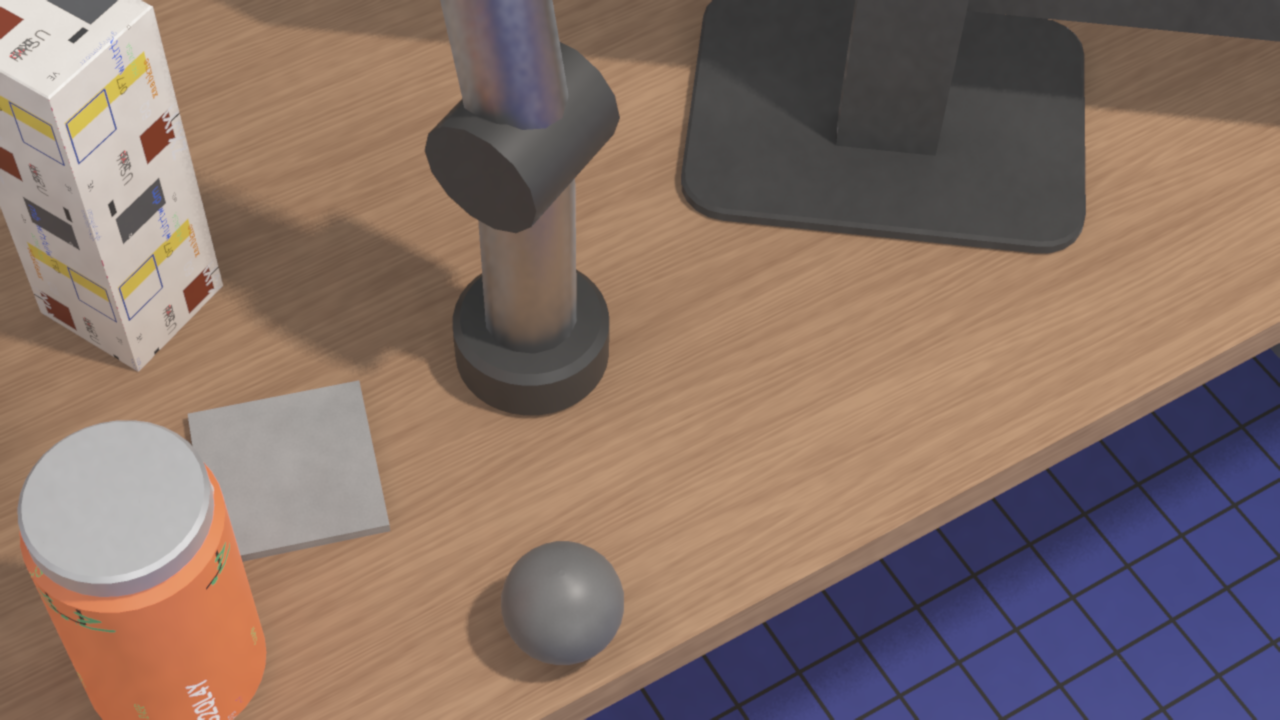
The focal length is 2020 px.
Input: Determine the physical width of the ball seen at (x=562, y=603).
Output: ~55 mm
